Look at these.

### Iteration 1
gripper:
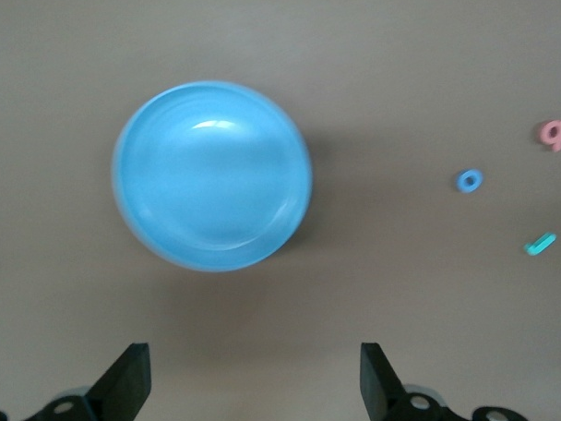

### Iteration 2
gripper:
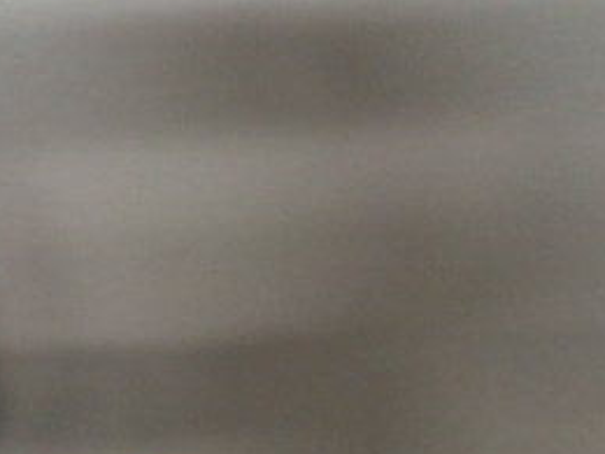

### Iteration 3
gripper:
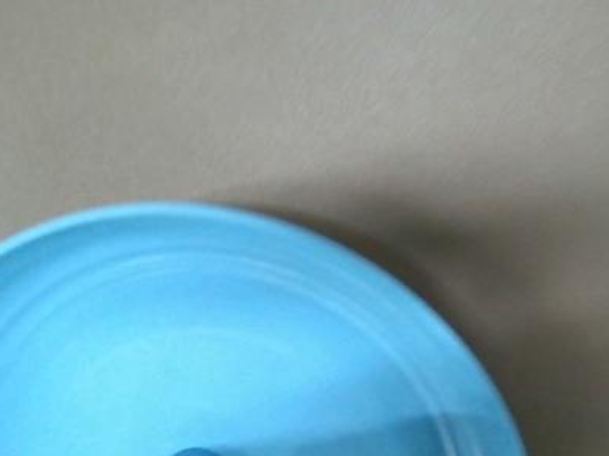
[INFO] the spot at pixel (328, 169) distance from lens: 18cm
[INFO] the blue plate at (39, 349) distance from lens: 19cm
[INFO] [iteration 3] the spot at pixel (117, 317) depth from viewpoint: 18cm
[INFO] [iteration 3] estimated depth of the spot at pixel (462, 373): 15cm
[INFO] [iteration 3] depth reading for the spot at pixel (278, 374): 18cm
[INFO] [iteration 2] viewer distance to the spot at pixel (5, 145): 22cm
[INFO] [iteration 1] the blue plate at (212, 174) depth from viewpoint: 38cm
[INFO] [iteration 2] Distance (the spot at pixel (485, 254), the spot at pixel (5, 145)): 12cm
